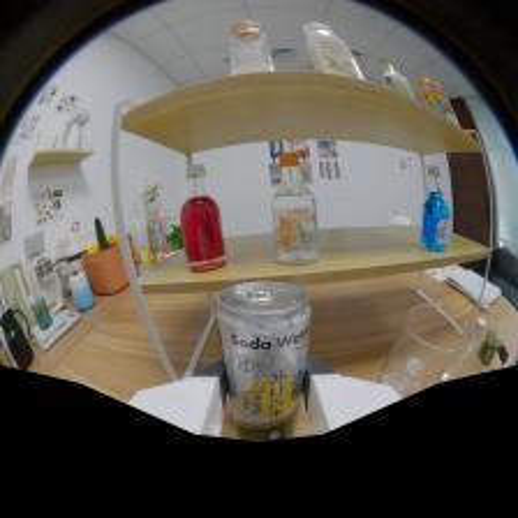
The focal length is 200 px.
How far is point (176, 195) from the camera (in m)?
1.833
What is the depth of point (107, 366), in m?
0.233
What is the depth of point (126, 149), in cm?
97.0
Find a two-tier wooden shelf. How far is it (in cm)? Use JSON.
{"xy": [348, 257], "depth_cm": 17.7}
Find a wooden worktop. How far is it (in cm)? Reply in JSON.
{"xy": [116, 359], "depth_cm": 25.5}
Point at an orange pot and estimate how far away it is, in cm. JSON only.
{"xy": [107, 269], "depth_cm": 50.2}
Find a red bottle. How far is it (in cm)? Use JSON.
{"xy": [202, 232], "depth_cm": 17.0}
